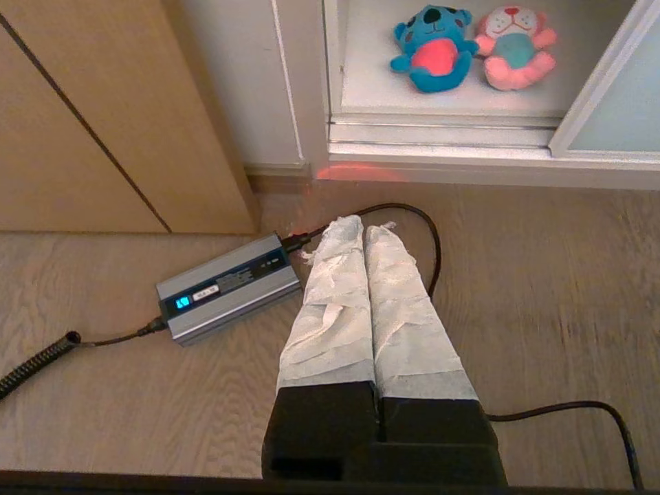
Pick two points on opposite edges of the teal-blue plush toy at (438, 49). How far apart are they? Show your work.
Real span ≈ 14.3 cm
Edges: (399, 45), (473, 54)
Span in the image = √((473 - 399)² + (54 - 45)²) = 75 px
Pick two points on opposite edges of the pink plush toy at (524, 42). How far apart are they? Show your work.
Real span ≈ 12.5 cm
Edges: (486, 56), (555, 32)
Span in the image = √((555 - 486)² + (56 - 32)²) = 73 px
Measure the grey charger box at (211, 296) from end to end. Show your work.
Real span ≈ 22.7 cm
Edges: (163, 318), (289, 262)
Span in the image = √((289 - 163)² + (318 - 262)²) = 138 px
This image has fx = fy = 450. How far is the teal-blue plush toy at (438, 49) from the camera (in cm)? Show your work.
Depth = focal length × real span / span in the image = 450 × 14.3 / 75 = 85.8 cm
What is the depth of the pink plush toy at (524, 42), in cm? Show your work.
Depth = focal length × real span / span in the image = 450 × 12.5 / 73 = 77.1 cm
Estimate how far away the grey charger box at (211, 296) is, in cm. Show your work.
Depth = focal length × real span / span in the image = 450 × 22.7 / 138 = 74.0 cm
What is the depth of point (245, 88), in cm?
65.6
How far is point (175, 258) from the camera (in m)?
0.84
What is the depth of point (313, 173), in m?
0.87
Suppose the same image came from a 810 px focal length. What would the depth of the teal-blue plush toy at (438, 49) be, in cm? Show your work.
Depth = focal length × real span / span in the image = 810 × 14.3 / 75 = 154.4 cm
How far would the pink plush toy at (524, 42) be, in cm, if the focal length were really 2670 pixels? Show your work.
Depth = focal length × real span / span in the image = 2670 × 12.5 / 73 = 457.2 cm
